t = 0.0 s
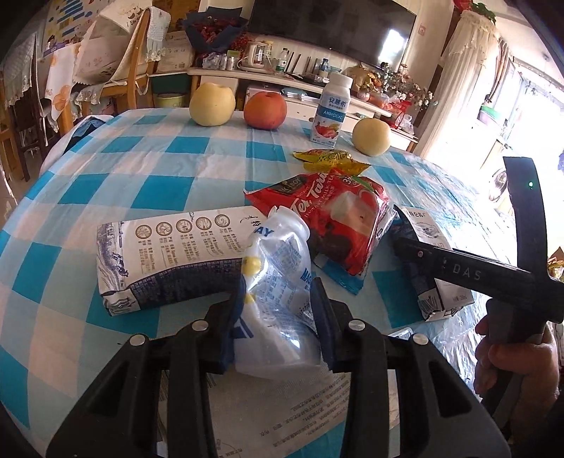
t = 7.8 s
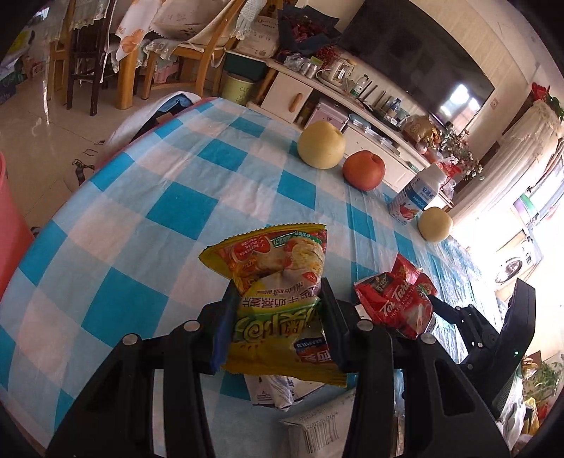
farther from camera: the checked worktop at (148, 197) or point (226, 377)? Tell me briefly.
It would be the checked worktop at (148, 197).
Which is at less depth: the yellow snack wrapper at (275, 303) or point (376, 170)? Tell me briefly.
Should be the yellow snack wrapper at (275, 303).
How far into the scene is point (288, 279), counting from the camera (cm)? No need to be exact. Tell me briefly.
It's about 10 centimeters away.
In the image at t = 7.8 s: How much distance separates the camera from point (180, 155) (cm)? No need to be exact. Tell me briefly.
Approximately 23 centimeters.
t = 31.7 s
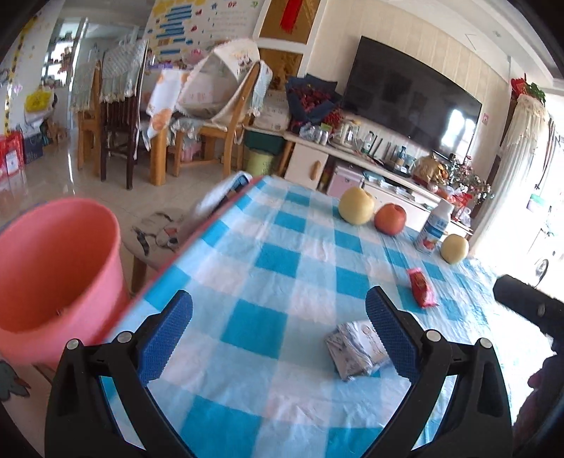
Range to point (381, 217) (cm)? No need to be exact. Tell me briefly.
Roughly 45 centimeters from the viewpoint.
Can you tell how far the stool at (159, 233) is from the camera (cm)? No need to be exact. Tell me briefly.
It's about 54 centimeters away.
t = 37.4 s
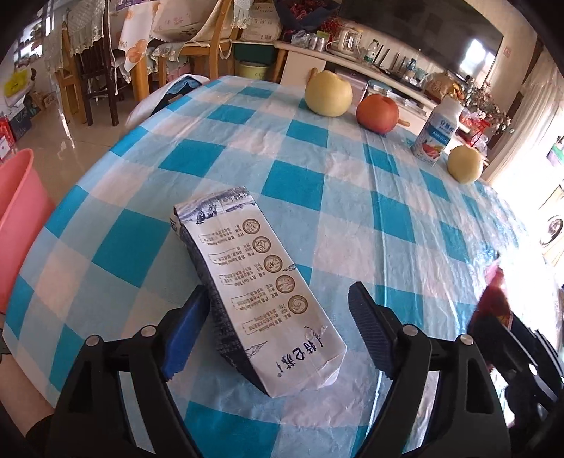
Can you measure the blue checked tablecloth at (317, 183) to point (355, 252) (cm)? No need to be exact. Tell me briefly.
Close to 8 centimeters.
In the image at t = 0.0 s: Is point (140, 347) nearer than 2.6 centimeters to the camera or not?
Nope
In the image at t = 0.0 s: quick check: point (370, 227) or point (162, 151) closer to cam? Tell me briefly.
Point (370, 227) is nearer the lens.
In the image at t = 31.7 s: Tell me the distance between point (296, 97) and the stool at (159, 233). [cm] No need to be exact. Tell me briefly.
Estimated: 128 centimeters.
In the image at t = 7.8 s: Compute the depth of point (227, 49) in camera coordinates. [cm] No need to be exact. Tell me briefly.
Point (227, 49) sits about 104 centimeters away.
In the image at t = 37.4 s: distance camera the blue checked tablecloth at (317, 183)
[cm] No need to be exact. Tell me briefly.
About 21 centimeters from the camera.
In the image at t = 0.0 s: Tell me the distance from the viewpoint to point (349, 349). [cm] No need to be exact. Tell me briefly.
Approximately 7 centimeters.
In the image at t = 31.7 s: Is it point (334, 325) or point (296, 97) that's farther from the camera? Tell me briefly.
Point (296, 97) sits farther back.
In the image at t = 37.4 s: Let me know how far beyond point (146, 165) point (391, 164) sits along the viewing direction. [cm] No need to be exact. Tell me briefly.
Estimated 9 centimeters.
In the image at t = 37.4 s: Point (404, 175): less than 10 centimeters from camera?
Nope
